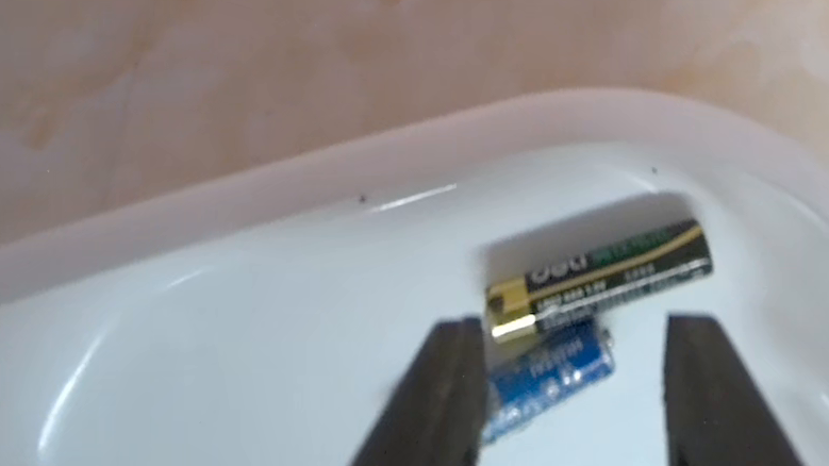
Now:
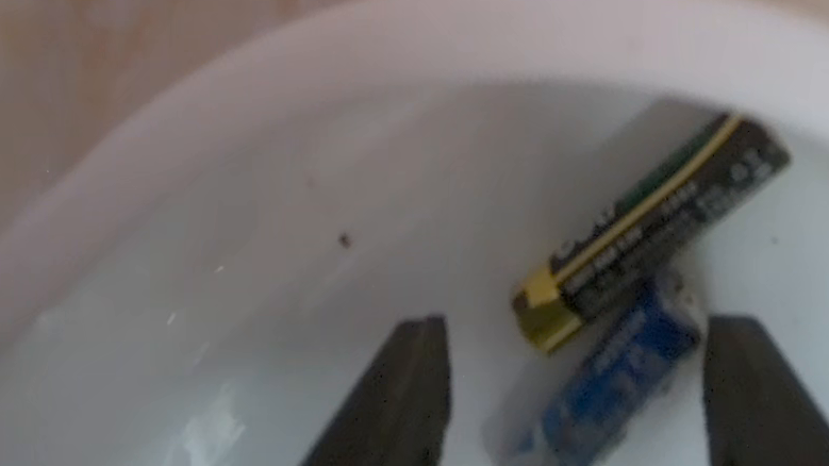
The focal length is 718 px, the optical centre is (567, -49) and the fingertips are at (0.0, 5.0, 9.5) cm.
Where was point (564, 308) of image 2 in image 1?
[528, 318]
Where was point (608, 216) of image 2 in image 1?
[580, 264]
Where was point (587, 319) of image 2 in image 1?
[540, 331]
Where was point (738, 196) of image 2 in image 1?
[673, 285]
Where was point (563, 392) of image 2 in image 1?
[494, 374]
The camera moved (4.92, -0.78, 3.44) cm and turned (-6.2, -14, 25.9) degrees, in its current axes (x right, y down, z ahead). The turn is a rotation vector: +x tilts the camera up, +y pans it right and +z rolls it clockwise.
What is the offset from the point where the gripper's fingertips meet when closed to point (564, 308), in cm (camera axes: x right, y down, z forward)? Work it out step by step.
Same point in image 1: (528, 318)
Lens distortion: small
Without the rotation = (528, 318) rotated by (6.2, 14, -25.9) degrees = (845, 182)
Shift in x = 845 - 564 = 281 px
Pixels from centre = 845 - 567 = 278 px
Depth = (focal length · move right - pixels from centre · move ahead) / shift = (718 · 4.92 - 278 · 3.44) / 281 = (3532.56 - 956.32) / 281 = 2576.24 / 281 = 9.2 cm
Right of the camera ≈ 0.0 cm
Down from the camera ≈ 4.3 cm
From the fingertips = (right, down, depth) - fingertips = (0.0, 4.3, 9.2) - (0.0, 5.0, 9.5) = (0.0, -0.7, -0.3) cm
Is that point where the fingertips would close? yes
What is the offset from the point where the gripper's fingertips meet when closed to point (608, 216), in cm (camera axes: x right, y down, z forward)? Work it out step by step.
Same point in image 1: (580, 264)
Lens distortion: small
Without the rotation = (580, 264) rotated by (6.2, 14, -25.9) degrees = (873, 116)
Shift in x = 873 - 608 = 265 px
Pixels from centre = 873 - 567 = 306 px
Depth = (focal length · move right - pixels from centre · move ahead) / shift = (718 · 4.92 - 306 · 3.44) / 265 = (3532.56 - 1052.64) / 265 = 2479.92 / 265 = 9.4 cm
Right of the camera ≈ 0.5 cm
Down from the camera ≈ 3.2 cm
From the fingertips = (right, down, depth) - fingertips = (0.5, 3.2, 9.4) - (0.0, 5.0, 9.5) = (0.5, -1.8, -0.1) cm
Is that point where the fingertips would close? maybe
